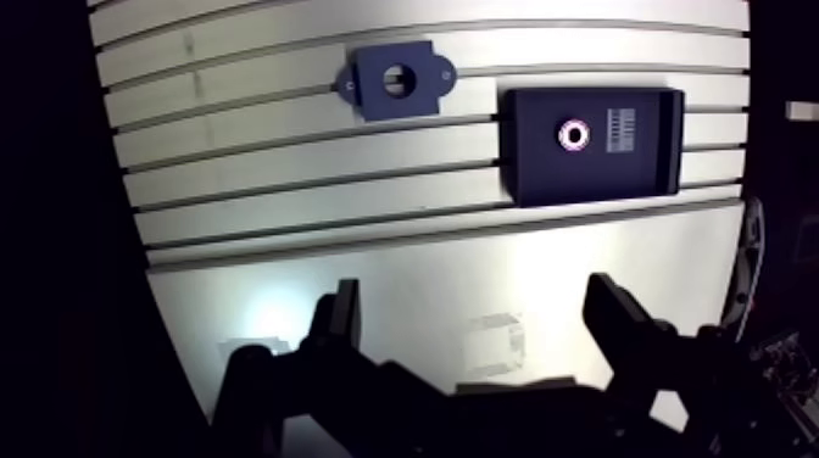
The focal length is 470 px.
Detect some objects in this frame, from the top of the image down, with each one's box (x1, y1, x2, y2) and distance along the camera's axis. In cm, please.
blue plate with hole: [336, 41, 457, 122], 43.5 cm
small metal ring: [558, 119, 590, 152], 46.7 cm

